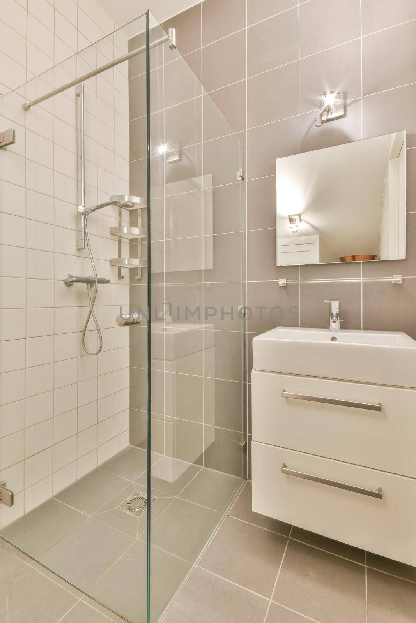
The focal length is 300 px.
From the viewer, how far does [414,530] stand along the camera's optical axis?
1019mm

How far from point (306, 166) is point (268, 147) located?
0.83ft

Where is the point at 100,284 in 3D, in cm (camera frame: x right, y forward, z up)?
(-37, 103, 9)

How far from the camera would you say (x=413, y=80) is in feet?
4.33

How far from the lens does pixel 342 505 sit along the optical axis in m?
1.12

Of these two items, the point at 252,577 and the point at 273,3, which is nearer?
the point at 252,577

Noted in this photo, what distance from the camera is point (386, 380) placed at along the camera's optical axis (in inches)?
41.1

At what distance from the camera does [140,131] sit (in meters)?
0.86

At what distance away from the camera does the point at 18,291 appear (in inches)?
48.0

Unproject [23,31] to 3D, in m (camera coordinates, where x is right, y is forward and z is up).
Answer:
(-0.86, 1.40, 1.31)

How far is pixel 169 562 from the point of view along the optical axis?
1.00 m

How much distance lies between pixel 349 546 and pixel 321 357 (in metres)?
0.86

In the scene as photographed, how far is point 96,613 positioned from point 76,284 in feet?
3.61

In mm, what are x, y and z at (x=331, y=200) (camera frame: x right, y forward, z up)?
(611, 1489, 550)

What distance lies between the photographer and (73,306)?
1095mm

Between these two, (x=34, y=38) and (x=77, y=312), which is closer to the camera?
(x=77, y=312)

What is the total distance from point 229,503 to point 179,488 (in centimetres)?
63

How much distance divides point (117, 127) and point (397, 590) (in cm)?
190

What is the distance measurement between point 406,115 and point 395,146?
0.14 meters

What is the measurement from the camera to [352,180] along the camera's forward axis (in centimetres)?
144

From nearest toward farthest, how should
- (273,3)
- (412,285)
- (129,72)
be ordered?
(129,72)
(412,285)
(273,3)

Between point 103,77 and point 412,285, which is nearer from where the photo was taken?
point 103,77

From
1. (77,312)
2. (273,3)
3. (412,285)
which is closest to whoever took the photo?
(77,312)
